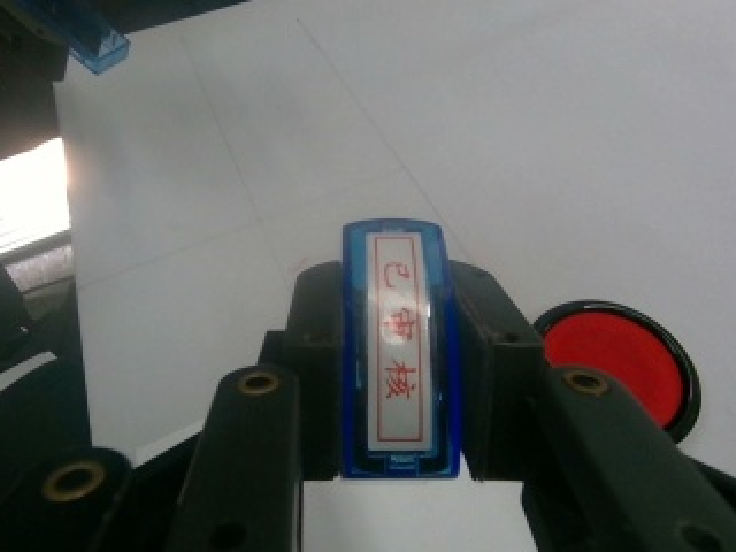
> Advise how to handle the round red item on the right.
Grip it by its black rim and avoid touching the red surface, which may leave marks.
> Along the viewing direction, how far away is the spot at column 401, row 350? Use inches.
Roughly 3.2 inches.
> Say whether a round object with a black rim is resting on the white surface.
Yes, it is.
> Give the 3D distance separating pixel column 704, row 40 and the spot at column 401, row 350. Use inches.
It comes to 15.5 inches.
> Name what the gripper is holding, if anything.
A blue self-inking stamp
